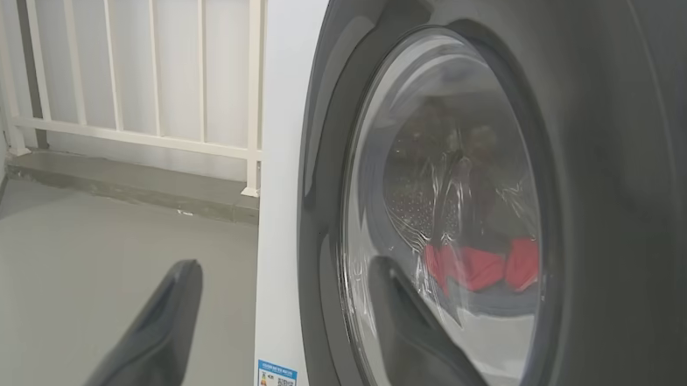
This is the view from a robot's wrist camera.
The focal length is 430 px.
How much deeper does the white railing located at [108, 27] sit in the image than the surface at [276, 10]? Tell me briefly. I'd say 78 cm.
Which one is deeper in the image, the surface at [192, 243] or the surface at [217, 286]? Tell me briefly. It's the surface at [192, 243].
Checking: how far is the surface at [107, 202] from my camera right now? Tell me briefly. About 145 cm.
